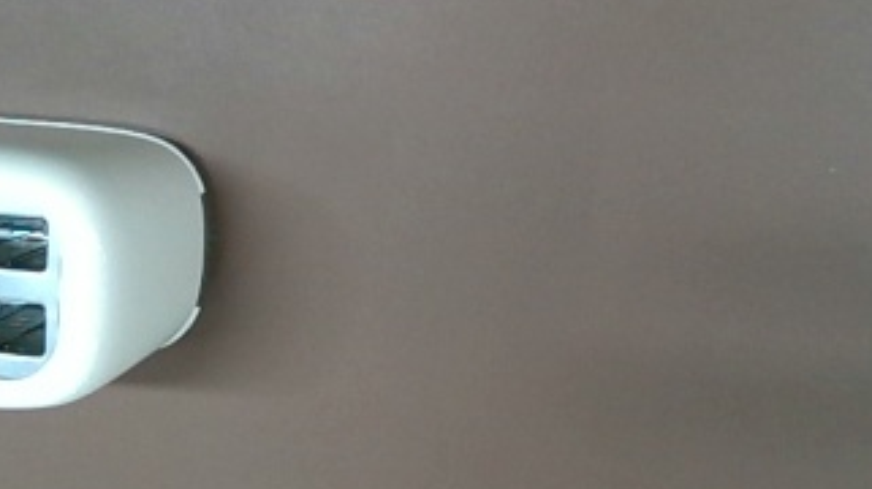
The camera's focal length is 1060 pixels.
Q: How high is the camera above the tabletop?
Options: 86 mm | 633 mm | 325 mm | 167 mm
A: 633 mm
